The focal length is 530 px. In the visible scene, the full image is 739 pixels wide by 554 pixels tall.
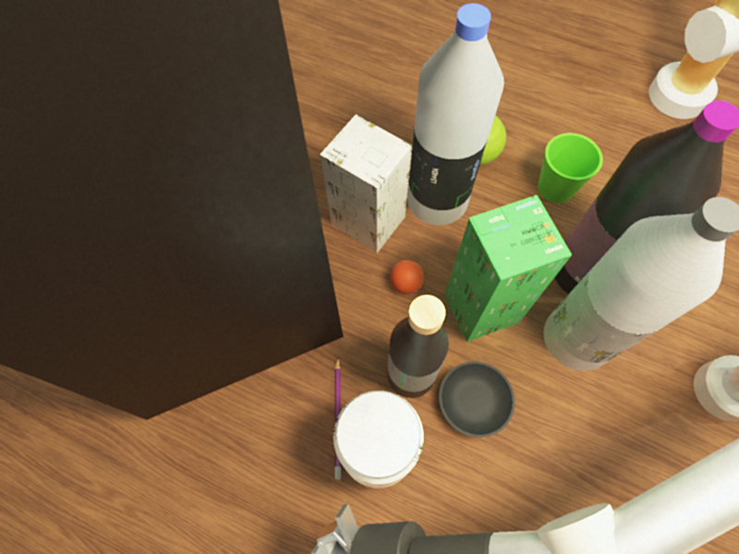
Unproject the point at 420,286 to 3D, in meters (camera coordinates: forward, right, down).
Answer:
(0.688, 0.067, 0.013)

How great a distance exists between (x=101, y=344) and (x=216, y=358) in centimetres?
14.8

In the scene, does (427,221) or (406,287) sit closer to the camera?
(406,287)

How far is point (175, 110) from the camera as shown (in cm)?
25.8

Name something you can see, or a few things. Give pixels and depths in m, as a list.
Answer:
- pencil [336, 412]: 0.639 m
- cup [570, 162]: 0.752 m
- bottle [417, 348]: 0.497 m
- jar [378, 439]: 0.495 m

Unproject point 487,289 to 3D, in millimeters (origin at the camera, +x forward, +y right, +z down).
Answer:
(537, 120, 13)

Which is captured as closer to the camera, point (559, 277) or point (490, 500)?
point (490, 500)

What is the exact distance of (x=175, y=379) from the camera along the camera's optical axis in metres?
0.567

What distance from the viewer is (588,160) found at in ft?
2.375

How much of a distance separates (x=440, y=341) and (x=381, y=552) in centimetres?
18.9

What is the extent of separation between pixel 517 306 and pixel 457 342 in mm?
107

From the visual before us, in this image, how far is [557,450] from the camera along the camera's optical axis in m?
0.625

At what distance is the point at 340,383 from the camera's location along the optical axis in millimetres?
656

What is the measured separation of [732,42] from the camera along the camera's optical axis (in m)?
0.687

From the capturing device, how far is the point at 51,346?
0.402 m

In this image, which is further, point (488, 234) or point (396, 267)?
point (396, 267)

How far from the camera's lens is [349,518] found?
0.453m

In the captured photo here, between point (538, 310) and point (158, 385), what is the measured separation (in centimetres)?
47.1
